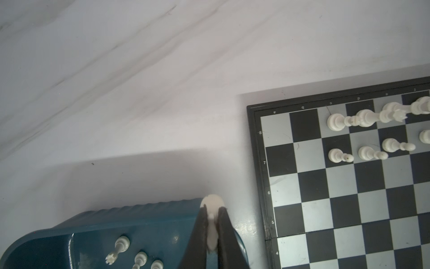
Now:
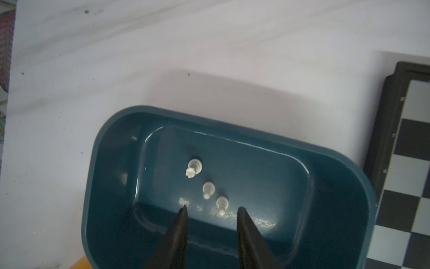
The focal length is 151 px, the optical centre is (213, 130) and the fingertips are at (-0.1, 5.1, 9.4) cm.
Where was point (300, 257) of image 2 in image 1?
out of view
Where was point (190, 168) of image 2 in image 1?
[109, 255]
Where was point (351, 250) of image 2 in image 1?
out of view
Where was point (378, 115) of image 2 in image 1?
[253, 146]
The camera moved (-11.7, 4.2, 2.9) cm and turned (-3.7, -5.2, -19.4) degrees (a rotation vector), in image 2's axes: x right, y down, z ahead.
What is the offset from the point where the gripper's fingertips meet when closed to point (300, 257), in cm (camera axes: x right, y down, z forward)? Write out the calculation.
In image 1: out of view, so can't triangulate
Depth by eye ≈ 18.0 cm
Right of the camera ≈ 10.4 cm
Down from the camera ≈ 14.1 cm
From the fingertips = (right, down, depth) - fingertips = (10.4, 14.1, 18.0) - (-0.1, 5.1, 9.4) = (10.5, 9.0, 8.6) cm
If I closed now, would that point be between the fingertips? no
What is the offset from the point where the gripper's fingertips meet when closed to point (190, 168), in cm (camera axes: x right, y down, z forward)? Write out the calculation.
In image 1: (109, 255)
Lens distortion: small
Without the rotation = (109, 255) rotated by (3.7, 5.2, 19.4) degrees = (102, 198)
Shift in x = 102 - 190 = -88 px
Pixels from centre = 102 - 213 = -111 px
Depth = (focal length · move right - pixels from centre · move ahead) / shift = (151 · (-11.7) - (-111) · 2.9) / (-88) = (-1766.7 - (-321.9)) / (-88) = -1444.8 / (-88) = 16.4 cm
Right of the camera ≈ -2.5 cm
Down from the camera ≈ 3.8 cm
From the fingertips = (right, down, depth) - fingertips = (-2.5, 3.8, 16.4) - (-0.1, 5.1, 9.4) = (-2.4, -1.3, 7.0) cm
If I closed now, would that point be between the fingertips? no
